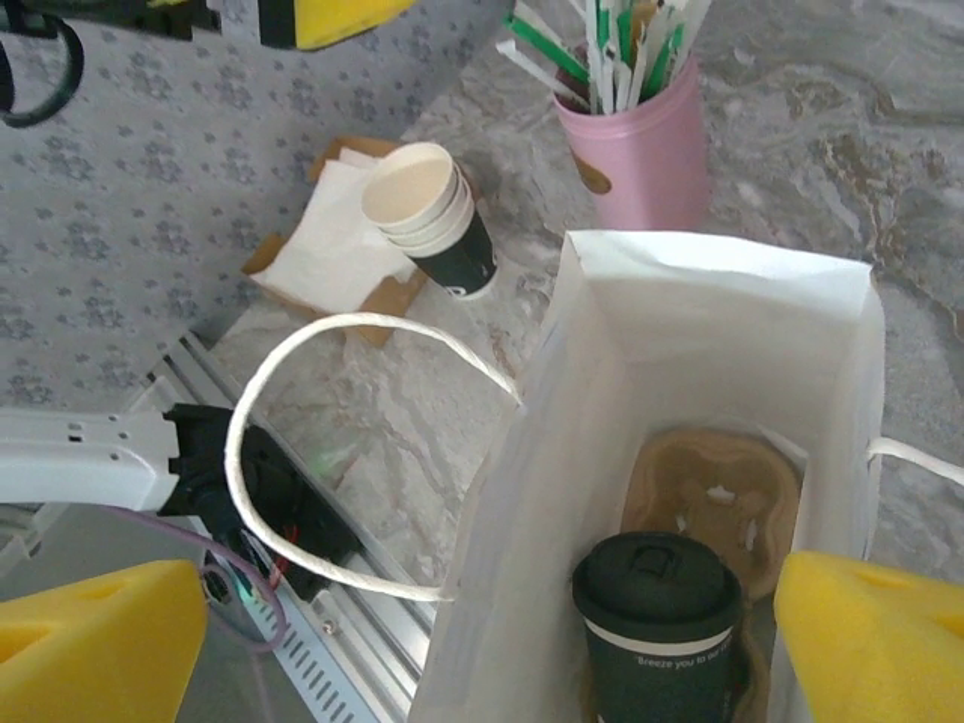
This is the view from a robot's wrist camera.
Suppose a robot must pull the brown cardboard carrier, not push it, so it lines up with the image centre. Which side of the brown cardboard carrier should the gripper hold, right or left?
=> left
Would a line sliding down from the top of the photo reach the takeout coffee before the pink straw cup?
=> no
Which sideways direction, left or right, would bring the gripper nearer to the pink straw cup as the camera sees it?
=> right
